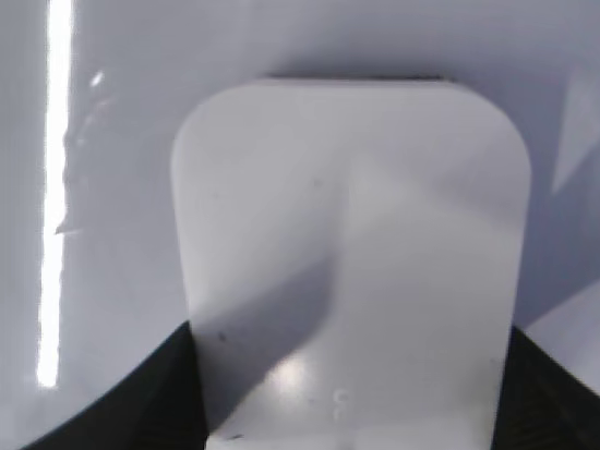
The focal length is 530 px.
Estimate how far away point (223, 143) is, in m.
0.097
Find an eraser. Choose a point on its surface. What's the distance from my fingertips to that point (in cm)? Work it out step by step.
Where the fingertips would meet: pixel (346, 353), depth ≈ 12.1 cm
Eraser: pixel (350, 250), depth ≈ 10.3 cm
Ahead = object depth - fingertip depth = 10.3 - 12.1 = -1.8 cm
Right of the fingertips ≈ 0.1 cm
Down from the fingertips ≈ -2.4 cm
Straight-line distance = sqrt(ahead^2 + right^2 + down^2) = sqrt((-1.8)^2 + 0.1^2 + (-2.4)^2) = 3.0 cm
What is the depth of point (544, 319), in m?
0.143
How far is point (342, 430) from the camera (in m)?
0.118
